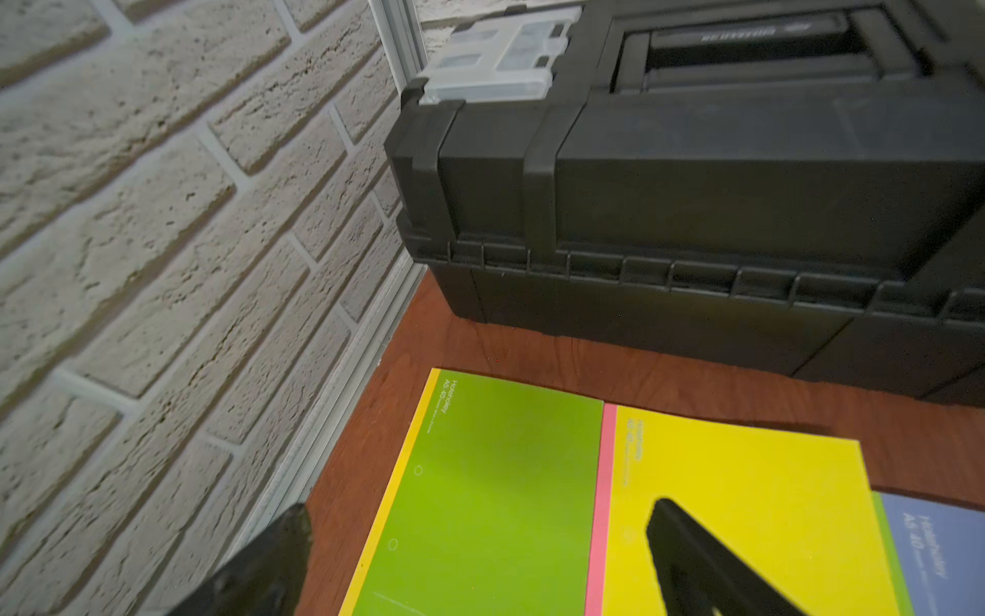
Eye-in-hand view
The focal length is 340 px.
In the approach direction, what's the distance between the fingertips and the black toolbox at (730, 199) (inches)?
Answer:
4.3 inches or so.
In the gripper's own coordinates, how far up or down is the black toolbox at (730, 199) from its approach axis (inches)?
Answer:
Shift 2.3 inches up.
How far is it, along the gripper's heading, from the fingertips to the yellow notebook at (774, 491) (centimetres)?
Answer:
Approximately 8.4 centimetres.
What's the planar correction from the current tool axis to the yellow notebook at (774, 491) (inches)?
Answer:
Move 7.2 inches right and 4.1 inches down.
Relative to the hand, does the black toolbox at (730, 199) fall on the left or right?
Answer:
Right.
